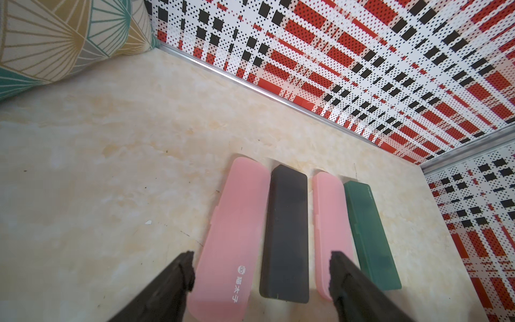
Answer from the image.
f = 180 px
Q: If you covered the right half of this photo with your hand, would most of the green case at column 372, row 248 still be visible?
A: no
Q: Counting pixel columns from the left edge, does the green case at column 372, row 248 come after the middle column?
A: yes
